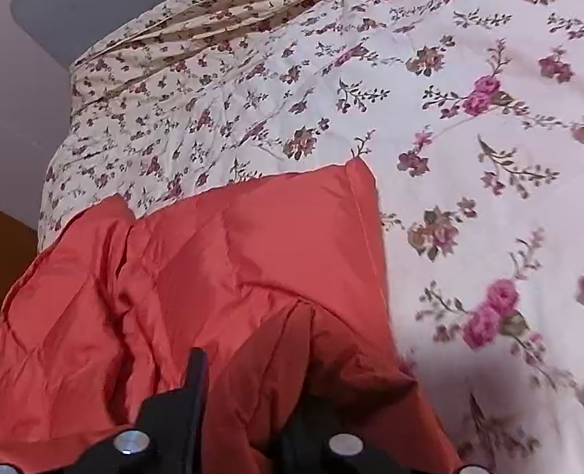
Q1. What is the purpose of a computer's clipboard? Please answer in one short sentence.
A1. It temporarily stores copied or cut data so that it can be pasted elsewhere.

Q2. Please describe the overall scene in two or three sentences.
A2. A red-orange padded fabric item, which appears to be a garment, lies on a white cloth printed with pink flowers and leafy sprigs. Dark gripper parts with round metallic fasteners are visible at the bottom edge, close to a raised fold of the padded item.

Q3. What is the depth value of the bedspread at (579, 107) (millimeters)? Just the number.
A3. 176

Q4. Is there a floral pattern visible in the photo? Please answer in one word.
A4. Yes

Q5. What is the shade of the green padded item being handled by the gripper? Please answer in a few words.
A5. It is red-orange, not green.

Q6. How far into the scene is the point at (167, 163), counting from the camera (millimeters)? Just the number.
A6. 536

